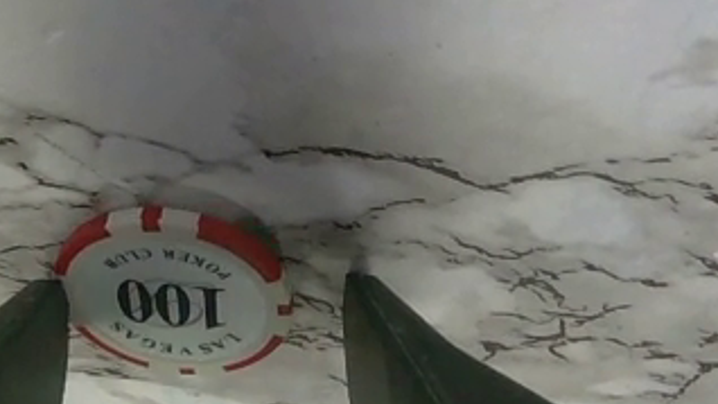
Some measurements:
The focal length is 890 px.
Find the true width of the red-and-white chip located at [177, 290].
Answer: 3.9 centimetres
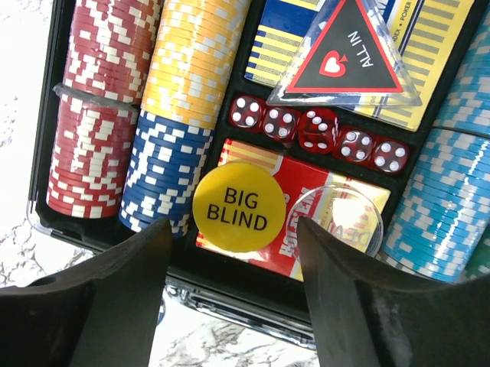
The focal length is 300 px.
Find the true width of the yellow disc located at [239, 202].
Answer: 4.8 centimetres
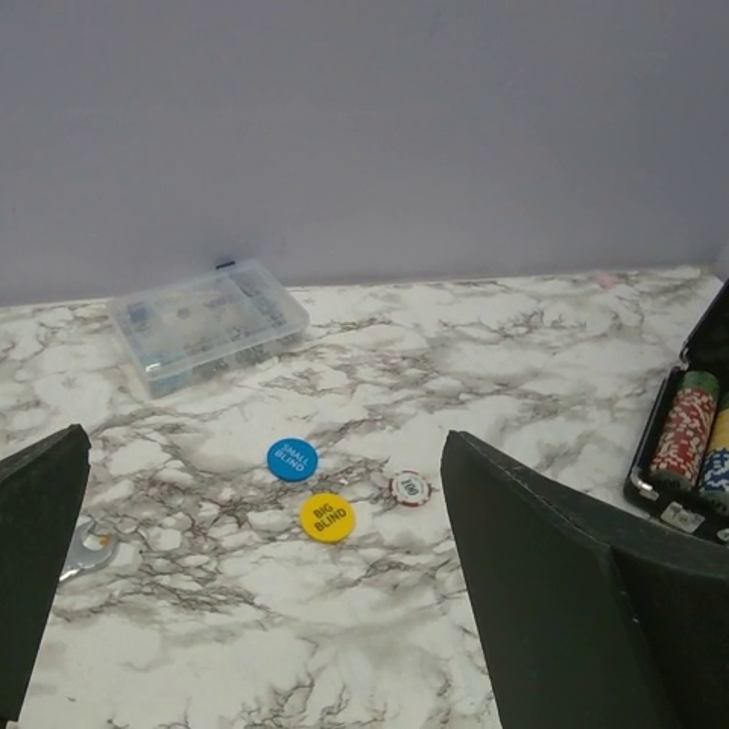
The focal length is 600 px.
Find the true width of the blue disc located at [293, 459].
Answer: 4.9 centimetres
